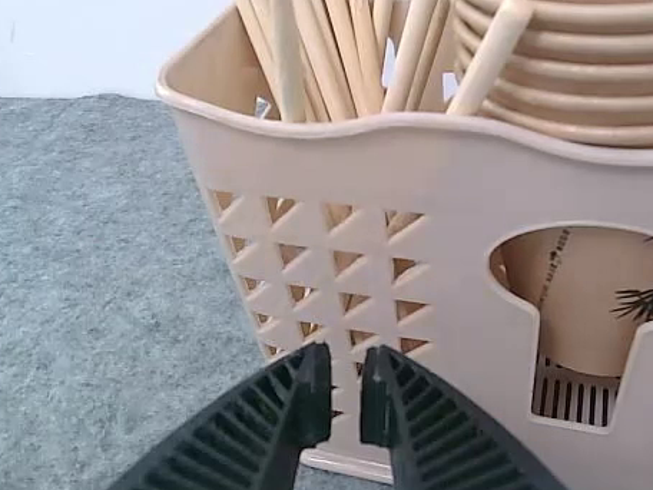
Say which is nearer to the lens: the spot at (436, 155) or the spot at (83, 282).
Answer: The spot at (436, 155)
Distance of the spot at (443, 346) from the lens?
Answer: 18.6 centimetres
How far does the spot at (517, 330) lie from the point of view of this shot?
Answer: 17.0 centimetres
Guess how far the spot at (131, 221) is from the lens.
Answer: 39.3 centimetres
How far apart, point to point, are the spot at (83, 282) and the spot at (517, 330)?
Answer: 26.0 centimetres
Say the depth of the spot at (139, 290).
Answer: 34.6 centimetres
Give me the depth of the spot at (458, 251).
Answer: 15.6 centimetres
